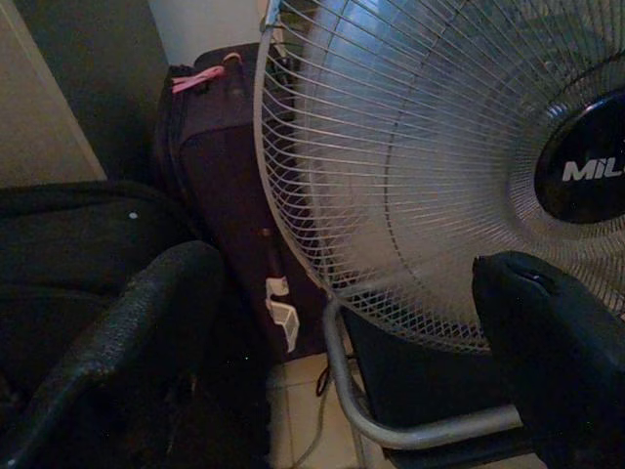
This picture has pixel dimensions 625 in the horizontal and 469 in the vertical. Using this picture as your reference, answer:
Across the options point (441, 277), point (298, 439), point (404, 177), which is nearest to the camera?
point (404, 177)

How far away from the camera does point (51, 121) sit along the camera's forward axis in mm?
511

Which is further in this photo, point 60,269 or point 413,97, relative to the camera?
point 60,269

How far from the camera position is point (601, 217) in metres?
0.275

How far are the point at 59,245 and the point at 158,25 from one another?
0.634 m

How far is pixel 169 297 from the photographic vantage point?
0.237 ft

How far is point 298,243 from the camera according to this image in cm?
36.1

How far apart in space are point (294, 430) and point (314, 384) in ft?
0.335

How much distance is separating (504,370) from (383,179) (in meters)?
0.214

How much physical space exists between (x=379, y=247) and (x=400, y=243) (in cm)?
1.9

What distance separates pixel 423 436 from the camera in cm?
42.1

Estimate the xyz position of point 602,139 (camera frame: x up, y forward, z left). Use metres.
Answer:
(0.060, 0.241, -0.176)

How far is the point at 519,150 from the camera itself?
260mm

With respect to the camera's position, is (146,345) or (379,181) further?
(379,181)

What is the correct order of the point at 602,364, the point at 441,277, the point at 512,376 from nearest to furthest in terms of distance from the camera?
the point at 602,364 → the point at 512,376 → the point at 441,277

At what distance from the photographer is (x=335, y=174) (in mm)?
296

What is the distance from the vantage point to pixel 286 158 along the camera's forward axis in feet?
0.985

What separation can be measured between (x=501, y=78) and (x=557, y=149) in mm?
59

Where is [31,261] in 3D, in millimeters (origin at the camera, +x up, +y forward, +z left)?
(-23, 387, 275)

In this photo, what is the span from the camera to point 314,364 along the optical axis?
909 mm

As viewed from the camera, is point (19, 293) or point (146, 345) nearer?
point (146, 345)

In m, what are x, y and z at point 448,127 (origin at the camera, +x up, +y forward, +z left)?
(0.072, 0.258, -0.087)

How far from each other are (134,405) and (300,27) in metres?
0.230
